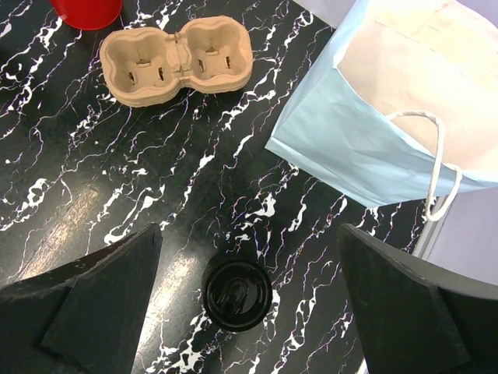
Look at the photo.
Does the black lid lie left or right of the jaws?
Looks like left.
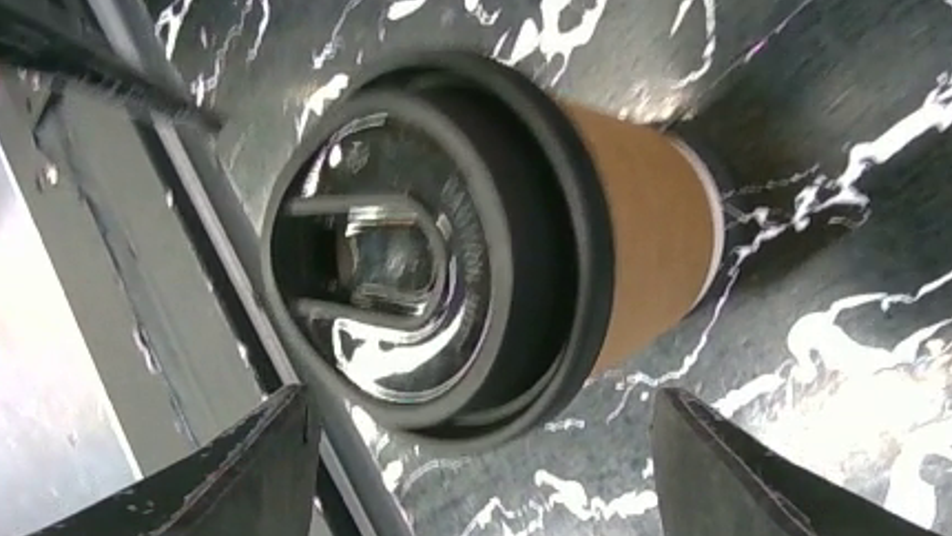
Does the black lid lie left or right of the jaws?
Looks like left.
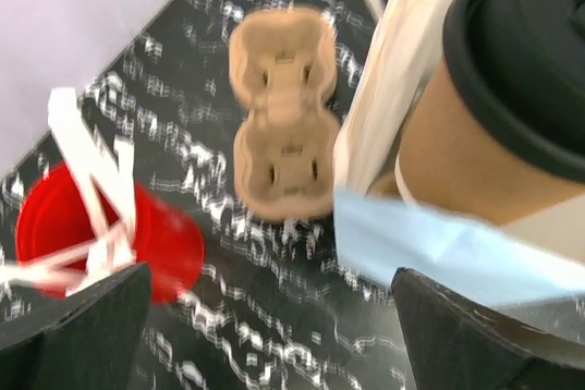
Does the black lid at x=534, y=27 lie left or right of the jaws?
Looks like right.
